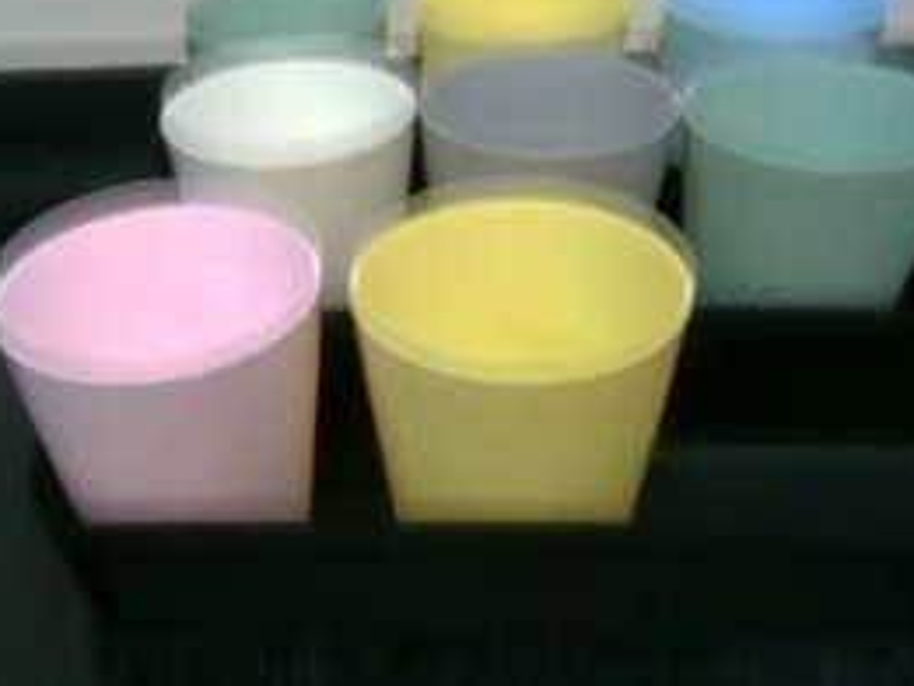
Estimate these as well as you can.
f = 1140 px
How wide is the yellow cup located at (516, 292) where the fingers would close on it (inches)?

2.7 inches

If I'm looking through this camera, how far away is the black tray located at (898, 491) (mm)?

321 millimeters

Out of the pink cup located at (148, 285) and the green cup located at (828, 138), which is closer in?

the pink cup

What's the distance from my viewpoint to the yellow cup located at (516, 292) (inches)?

12.2 inches

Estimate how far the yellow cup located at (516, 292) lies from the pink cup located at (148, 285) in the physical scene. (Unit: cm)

9.9 centimeters

